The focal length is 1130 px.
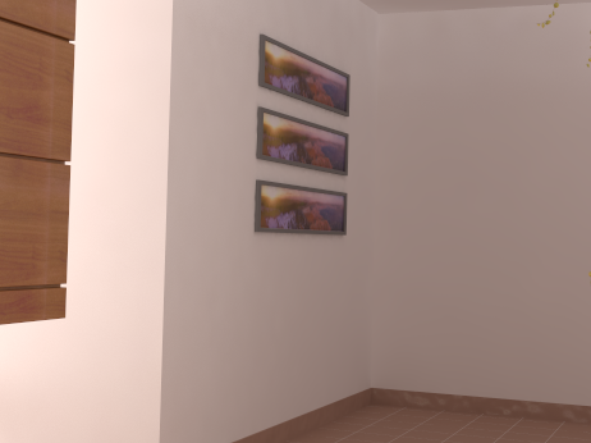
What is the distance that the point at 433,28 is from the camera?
7.24 meters

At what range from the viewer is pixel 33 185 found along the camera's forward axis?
9.69 feet

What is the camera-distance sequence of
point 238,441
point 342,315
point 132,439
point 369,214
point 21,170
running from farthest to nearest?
1. point 369,214
2. point 342,315
3. point 238,441
4. point 132,439
5. point 21,170

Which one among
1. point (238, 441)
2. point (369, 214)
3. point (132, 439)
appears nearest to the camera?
point (132, 439)

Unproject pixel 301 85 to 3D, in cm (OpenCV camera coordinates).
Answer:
(3, -72, 597)

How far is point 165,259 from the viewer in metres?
4.53

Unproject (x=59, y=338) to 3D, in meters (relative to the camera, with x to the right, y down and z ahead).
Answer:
(-0.98, 0.49, 4.68)

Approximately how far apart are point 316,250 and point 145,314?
1883 millimetres

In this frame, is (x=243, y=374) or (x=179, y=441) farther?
(x=243, y=374)

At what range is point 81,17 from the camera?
4679mm

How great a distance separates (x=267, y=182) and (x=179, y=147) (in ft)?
3.17

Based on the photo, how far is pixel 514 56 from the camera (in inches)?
278

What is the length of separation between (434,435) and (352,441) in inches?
20.5

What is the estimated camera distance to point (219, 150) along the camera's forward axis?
5002 millimetres

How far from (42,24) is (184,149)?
1.73m

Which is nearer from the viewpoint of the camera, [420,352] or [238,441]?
[238,441]

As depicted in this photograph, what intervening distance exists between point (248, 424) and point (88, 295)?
118 cm

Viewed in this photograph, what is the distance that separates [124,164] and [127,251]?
36 centimetres

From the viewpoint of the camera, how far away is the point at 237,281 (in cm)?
523

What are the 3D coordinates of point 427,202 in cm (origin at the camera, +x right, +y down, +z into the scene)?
(83, -12, 723)

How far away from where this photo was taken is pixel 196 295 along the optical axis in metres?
4.81

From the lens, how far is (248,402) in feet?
17.7
